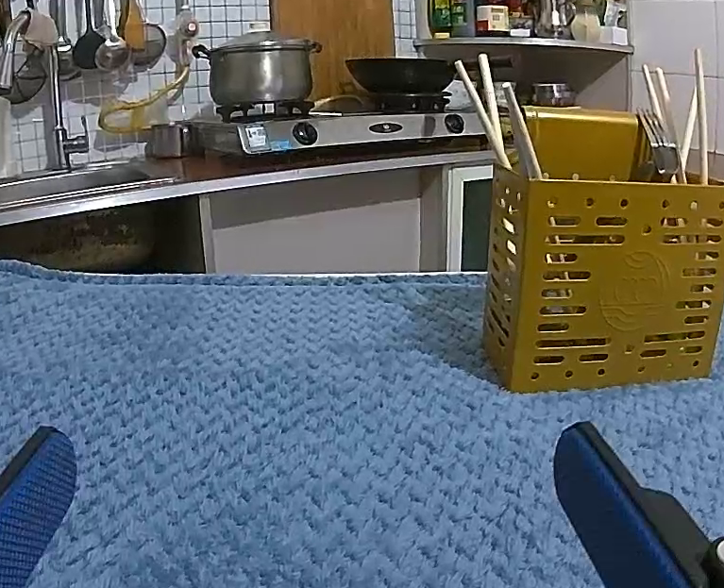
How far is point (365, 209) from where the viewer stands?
4.347 feet

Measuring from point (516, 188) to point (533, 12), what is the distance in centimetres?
173.2

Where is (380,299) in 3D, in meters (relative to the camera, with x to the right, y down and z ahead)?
(0.016, 0.005, 0.481)

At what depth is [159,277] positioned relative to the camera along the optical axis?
51.8cm

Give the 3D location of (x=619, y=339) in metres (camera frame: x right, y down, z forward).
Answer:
(0.159, 0.029, 0.334)

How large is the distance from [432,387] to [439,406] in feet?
0.077

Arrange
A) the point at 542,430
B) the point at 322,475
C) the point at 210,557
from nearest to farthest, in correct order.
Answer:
1. the point at 210,557
2. the point at 322,475
3. the point at 542,430

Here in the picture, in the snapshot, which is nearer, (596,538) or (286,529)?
(596,538)

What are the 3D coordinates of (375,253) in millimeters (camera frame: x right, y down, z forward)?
(32, -96, 1384)

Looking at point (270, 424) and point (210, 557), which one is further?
point (270, 424)

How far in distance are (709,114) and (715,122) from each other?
0.033 metres

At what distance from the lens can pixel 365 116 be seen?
1.298 m

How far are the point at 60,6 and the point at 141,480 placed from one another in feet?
4.666

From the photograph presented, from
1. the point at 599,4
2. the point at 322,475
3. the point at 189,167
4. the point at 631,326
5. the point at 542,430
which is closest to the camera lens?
the point at 322,475

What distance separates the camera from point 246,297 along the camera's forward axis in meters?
0.487

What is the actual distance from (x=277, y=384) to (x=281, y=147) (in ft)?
2.932

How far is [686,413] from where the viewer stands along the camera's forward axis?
30.7 cm

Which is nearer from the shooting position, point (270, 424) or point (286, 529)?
point (286, 529)

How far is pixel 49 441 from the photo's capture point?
0.101m

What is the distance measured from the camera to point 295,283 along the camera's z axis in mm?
515

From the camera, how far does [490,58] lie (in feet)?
6.373

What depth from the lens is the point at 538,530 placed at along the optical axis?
9.08 inches

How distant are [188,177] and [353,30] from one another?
930 millimetres
